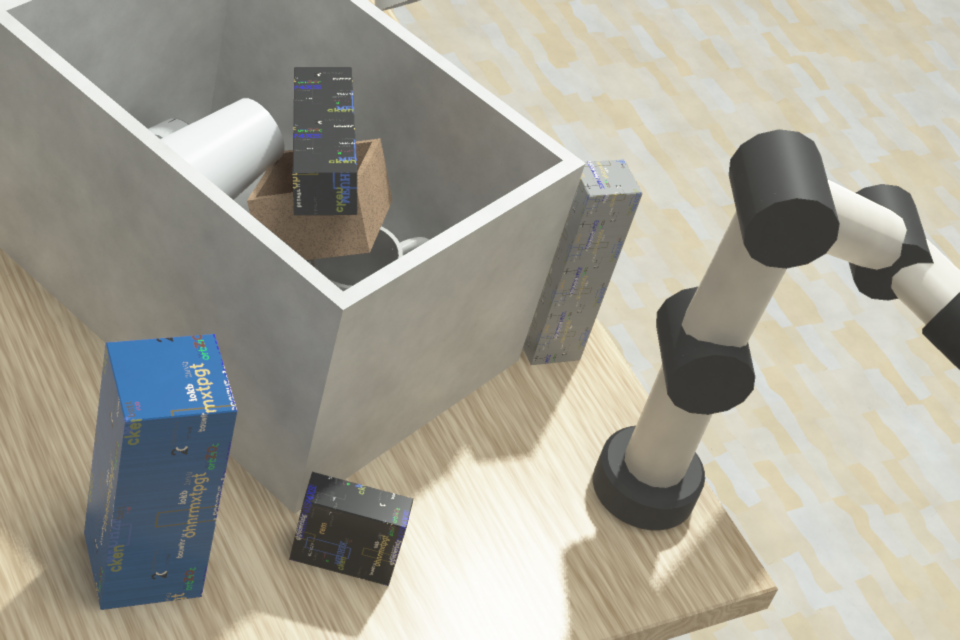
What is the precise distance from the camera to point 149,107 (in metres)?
1.603

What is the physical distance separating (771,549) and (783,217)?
1.408 metres

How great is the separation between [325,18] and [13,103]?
26.2 cm

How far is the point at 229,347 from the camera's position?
1361mm

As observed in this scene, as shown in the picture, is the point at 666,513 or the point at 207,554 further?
the point at 666,513

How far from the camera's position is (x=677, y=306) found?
4.509 ft

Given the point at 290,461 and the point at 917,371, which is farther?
the point at 917,371

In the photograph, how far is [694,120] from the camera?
3.219 metres

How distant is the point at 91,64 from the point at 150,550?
439mm

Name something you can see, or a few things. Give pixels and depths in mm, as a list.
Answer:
- box [583, 262]: 1485 mm

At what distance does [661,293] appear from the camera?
2.894m

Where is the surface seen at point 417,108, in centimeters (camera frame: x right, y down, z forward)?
(-5.0, -16.8, 149.2)

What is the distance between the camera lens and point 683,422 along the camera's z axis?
1398mm

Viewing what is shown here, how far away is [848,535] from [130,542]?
5.145 ft

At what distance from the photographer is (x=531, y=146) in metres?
1.424

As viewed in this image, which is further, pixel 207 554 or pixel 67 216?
pixel 67 216

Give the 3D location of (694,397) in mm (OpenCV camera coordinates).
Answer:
(155, 56, 1362)

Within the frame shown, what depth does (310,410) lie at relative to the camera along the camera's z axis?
1326 millimetres
